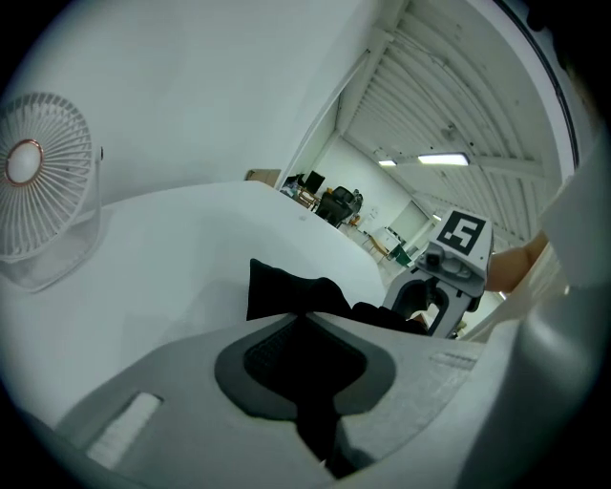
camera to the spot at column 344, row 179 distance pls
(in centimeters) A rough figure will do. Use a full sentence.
The depth of the spot at column 344, row 179 is 438 cm.
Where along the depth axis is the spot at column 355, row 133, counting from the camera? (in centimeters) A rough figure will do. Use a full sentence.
From where the picture was taken, the spot at column 355, row 133 is about 365 cm away.
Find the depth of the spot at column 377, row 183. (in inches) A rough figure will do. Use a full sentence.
In this image, the depth of the spot at column 377, row 183 is roughly 172 in.
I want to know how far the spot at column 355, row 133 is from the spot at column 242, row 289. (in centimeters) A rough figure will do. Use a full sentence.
The spot at column 242, row 289 lies at a distance from the spot at column 355, row 133 of about 516 cm.
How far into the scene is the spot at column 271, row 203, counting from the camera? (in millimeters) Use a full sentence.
Seen from the camera, the spot at column 271, row 203 lies at a depth of 457 mm.
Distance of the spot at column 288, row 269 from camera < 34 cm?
yes
